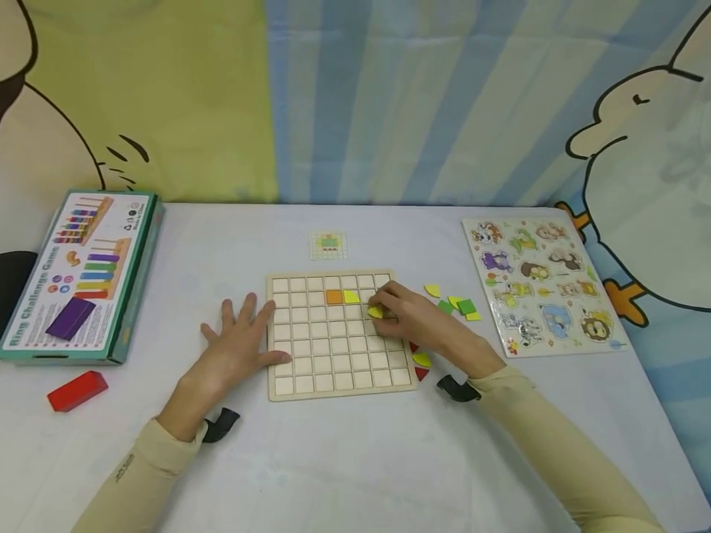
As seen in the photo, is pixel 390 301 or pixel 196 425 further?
pixel 390 301

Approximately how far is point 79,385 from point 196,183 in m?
0.386

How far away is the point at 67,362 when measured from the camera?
433mm

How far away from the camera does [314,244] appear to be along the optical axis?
628 mm

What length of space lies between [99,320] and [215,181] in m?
0.308

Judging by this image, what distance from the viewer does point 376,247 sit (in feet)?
2.119

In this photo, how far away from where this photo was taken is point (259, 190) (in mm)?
631

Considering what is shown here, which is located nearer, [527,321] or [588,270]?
[527,321]

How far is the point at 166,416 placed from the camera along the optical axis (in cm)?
36.5

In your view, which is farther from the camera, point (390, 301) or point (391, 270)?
point (391, 270)

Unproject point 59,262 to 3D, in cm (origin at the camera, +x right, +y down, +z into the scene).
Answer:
(-44.0, -0.7, 48.0)

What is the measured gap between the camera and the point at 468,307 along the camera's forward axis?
61.5 centimetres

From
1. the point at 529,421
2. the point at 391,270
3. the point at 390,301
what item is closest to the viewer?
the point at 529,421

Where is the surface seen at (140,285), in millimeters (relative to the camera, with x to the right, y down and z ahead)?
(-336, 32, 516)

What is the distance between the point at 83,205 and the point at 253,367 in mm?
417

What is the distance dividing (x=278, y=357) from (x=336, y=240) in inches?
10.00

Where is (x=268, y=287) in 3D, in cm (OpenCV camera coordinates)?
(-14.6, 3.9, 57.0)

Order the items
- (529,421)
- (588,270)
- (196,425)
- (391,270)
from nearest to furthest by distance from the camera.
(196,425)
(529,421)
(391,270)
(588,270)

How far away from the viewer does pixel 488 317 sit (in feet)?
2.004

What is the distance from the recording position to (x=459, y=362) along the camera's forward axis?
463 mm

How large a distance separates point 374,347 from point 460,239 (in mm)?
297

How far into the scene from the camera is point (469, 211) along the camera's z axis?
737 millimetres

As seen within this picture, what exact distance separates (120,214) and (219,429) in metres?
0.402
